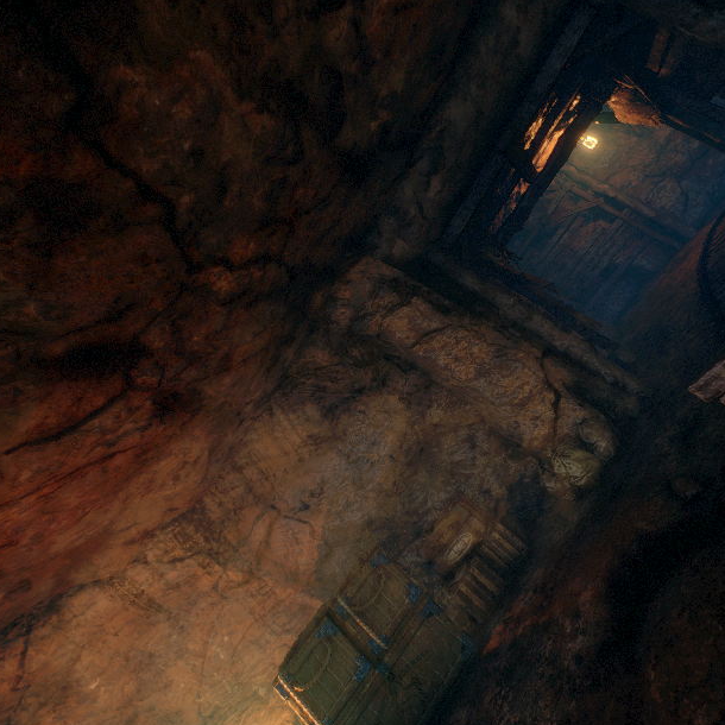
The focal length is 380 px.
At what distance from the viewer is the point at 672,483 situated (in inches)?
145

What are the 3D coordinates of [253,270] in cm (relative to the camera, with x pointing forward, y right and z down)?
(437, -125, -106)

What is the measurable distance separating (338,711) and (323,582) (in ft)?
13.0

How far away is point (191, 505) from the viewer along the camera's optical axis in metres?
7.19

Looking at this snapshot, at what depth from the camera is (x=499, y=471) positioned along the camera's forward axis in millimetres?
7585

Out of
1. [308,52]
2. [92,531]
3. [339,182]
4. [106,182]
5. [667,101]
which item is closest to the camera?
[106,182]

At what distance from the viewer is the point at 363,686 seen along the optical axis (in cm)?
484

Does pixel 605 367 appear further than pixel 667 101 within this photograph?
No

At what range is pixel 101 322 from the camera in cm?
329

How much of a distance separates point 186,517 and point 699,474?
25.5ft

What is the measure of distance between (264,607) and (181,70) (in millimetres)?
8971

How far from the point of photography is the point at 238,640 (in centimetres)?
772

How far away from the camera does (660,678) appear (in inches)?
99.0

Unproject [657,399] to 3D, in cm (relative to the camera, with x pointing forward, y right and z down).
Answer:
(548, 428, 54)

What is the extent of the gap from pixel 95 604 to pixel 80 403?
15.8ft

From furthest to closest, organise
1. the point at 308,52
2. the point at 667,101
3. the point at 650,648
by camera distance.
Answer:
the point at 667,101
the point at 308,52
the point at 650,648

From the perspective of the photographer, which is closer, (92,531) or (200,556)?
(92,531)

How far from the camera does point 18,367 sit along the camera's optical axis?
10.1 feet

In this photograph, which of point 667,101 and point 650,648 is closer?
point 650,648

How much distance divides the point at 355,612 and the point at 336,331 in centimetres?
450

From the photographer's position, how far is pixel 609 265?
507 inches

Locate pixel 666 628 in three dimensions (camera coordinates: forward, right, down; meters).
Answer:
(2.71, 2.17, 1.89)

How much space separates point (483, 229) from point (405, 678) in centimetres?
817
